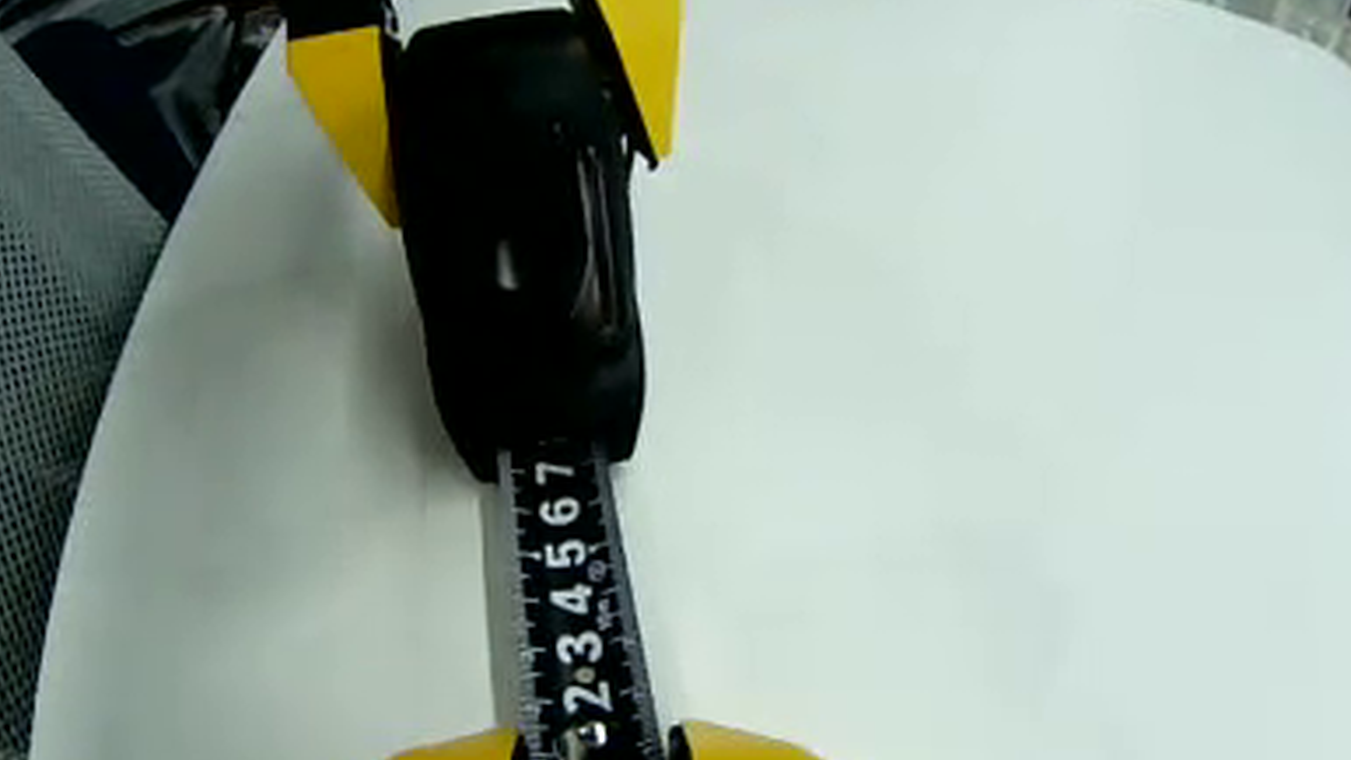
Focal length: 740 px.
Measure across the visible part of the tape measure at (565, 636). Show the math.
Actual size ≈ 2.0 cm
Edge pixels: (520, 644), (634, 625)
Size in pixels = sqrt((634 - 520)^2 + (644 - 625)^2) = 116 px
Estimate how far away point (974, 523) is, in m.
0.155
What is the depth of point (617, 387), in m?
0.150
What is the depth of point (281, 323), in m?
0.205
